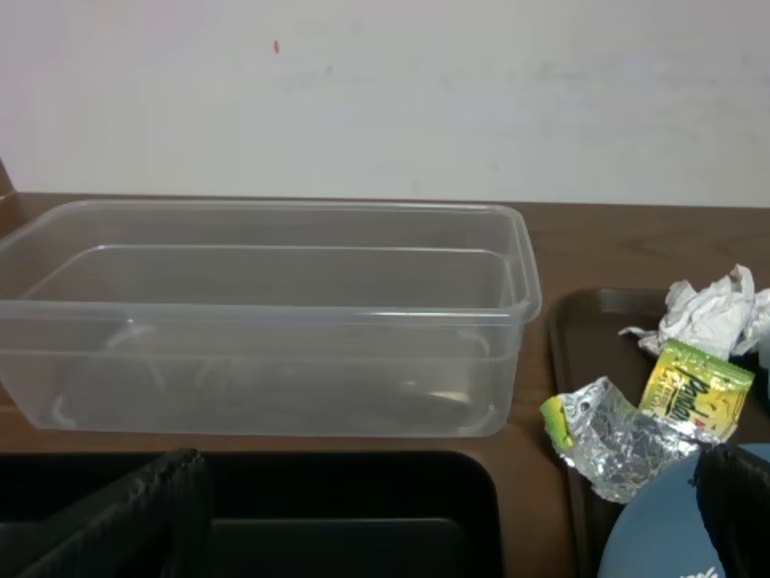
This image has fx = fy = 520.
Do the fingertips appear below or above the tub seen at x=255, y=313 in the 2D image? Below
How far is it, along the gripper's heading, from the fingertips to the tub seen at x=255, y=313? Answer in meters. Roughly 0.16 m
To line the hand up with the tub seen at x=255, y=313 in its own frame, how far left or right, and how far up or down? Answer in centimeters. Left 10 cm; down 5 cm
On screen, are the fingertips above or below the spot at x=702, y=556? Above
